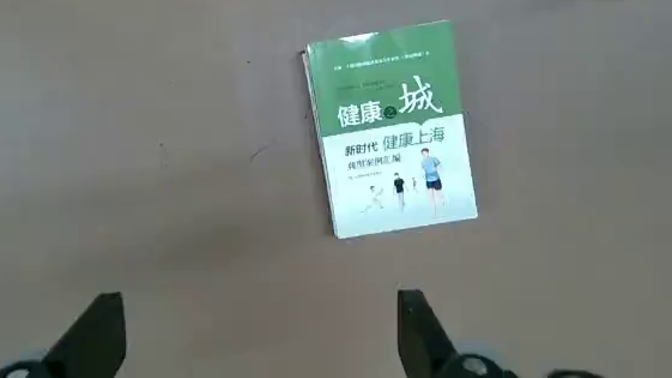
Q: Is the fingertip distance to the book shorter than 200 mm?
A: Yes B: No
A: B: No
